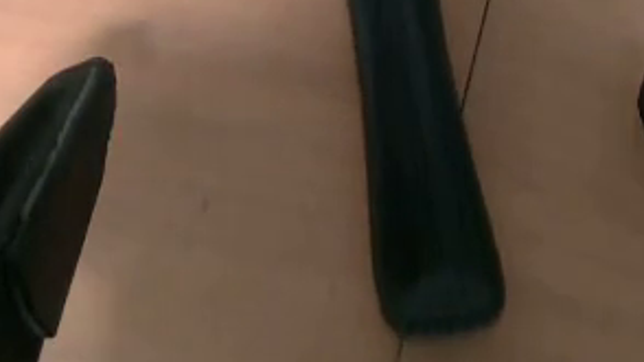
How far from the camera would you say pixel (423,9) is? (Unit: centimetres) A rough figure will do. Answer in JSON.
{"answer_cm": 12}
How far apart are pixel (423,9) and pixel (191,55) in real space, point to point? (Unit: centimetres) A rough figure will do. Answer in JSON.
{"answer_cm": 4}
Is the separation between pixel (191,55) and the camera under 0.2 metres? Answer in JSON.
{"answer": true}
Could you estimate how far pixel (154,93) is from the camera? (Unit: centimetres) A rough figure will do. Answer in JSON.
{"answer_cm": 13}
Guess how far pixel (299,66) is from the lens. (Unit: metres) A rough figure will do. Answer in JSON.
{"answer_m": 0.13}
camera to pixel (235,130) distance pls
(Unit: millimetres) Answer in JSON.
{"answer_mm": 125}
